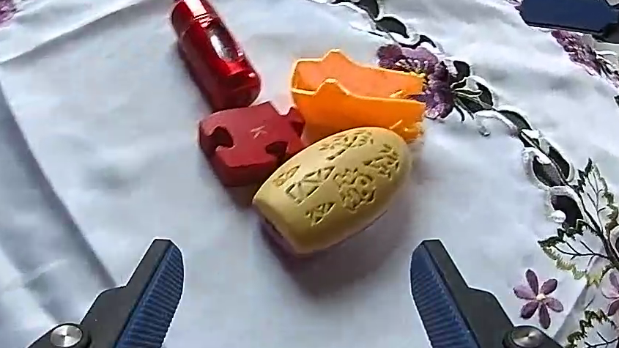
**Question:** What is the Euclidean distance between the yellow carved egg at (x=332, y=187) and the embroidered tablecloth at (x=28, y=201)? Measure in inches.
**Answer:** 5 in.

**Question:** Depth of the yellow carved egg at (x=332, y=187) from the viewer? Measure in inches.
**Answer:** 7 in.

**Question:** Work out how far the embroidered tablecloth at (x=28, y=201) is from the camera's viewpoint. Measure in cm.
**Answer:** 17 cm.

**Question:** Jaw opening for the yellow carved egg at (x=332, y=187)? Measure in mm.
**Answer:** 41 mm.

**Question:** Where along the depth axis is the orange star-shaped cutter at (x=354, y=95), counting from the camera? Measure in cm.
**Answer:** 21 cm.

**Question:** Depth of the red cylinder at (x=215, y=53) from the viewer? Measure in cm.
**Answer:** 22 cm.

